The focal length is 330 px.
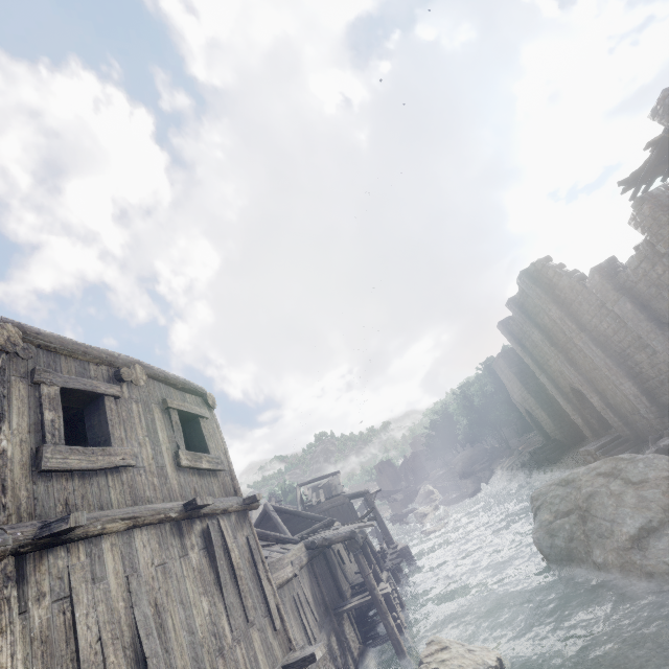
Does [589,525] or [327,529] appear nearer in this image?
[589,525]

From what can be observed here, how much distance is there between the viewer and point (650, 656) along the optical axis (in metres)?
8.61

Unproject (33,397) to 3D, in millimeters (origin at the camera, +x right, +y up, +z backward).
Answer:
(-3889, -818, -4328)

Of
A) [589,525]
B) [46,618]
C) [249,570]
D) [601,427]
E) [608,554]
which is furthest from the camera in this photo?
[601,427]

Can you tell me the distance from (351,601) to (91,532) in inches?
587

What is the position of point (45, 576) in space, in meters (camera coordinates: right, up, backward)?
(-2.87, -2.41, -3.33)

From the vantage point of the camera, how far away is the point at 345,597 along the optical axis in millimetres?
16875

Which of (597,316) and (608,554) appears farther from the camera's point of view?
(597,316)

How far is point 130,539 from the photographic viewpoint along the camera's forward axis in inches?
171

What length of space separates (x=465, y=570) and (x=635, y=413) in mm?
14555

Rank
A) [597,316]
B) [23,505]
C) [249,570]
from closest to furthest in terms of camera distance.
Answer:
[23,505] < [249,570] < [597,316]

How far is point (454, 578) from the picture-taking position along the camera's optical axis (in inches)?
809

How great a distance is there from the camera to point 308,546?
50.6ft

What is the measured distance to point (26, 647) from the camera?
292cm

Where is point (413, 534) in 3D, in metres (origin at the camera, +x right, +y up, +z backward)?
(9.53, -24.16, -40.38)

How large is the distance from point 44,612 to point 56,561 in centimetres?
43

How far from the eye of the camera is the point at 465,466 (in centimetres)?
5847

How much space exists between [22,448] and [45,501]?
66 cm

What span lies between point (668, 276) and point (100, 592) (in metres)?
20.5

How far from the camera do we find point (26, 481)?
12.2 feet

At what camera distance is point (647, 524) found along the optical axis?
1092 centimetres

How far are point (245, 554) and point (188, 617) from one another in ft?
6.16
